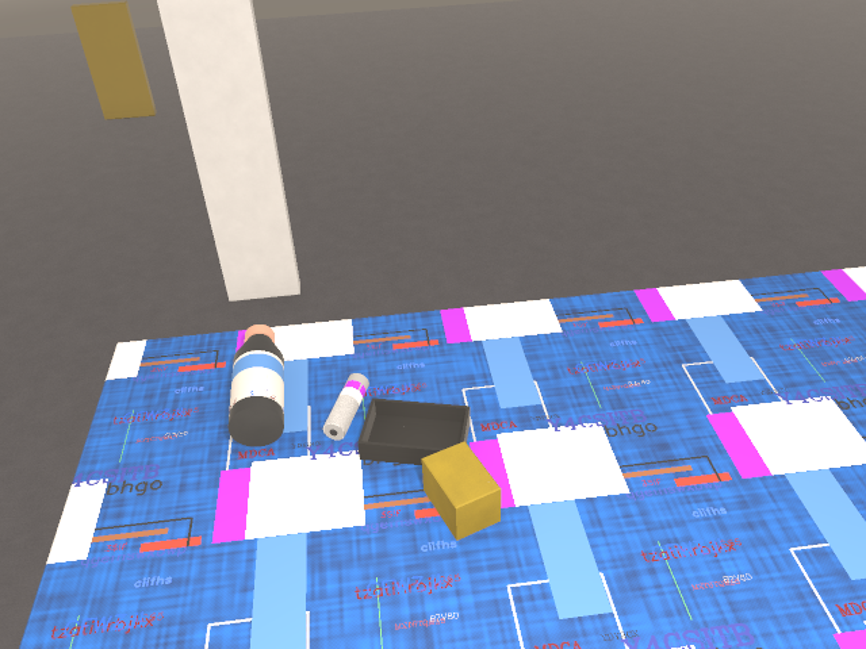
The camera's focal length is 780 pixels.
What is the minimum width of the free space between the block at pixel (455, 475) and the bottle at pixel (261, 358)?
13.7 centimetres.

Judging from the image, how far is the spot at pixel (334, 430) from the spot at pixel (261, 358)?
10.0 centimetres.

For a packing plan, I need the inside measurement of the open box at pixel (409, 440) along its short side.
5.1 centimetres.

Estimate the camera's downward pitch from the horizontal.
37°.

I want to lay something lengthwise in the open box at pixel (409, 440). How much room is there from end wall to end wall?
8.5 centimetres.

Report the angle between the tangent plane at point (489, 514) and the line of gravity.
0°.

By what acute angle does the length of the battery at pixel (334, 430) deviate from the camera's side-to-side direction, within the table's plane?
76°.

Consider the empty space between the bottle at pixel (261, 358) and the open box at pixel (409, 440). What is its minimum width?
7.0 centimetres.

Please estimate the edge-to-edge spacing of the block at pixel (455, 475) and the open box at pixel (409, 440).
0.6 centimetres.

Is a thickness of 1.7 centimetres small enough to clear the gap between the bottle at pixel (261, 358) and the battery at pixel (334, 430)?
Yes.

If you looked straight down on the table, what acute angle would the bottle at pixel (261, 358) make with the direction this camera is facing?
7°.

